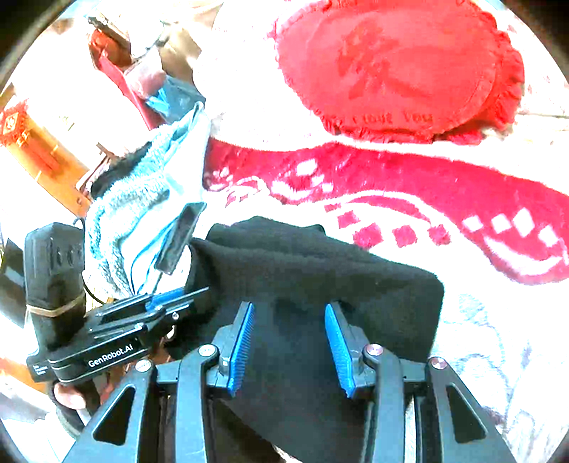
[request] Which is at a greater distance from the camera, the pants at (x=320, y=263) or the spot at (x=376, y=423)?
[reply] pants at (x=320, y=263)
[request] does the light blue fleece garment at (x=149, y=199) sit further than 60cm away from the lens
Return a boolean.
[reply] false
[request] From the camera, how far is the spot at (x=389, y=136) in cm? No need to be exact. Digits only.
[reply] 28
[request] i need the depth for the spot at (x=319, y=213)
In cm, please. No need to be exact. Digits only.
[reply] 23
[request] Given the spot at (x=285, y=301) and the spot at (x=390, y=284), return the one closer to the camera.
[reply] spot at (x=390, y=284)
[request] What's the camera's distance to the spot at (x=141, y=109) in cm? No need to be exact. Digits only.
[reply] 68
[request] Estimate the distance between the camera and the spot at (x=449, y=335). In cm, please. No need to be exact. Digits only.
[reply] 11
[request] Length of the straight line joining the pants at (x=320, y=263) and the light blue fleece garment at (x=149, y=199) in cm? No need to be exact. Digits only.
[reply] 45
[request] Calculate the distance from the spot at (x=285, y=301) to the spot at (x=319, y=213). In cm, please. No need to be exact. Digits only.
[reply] 11
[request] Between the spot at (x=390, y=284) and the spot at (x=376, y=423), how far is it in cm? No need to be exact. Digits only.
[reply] 9
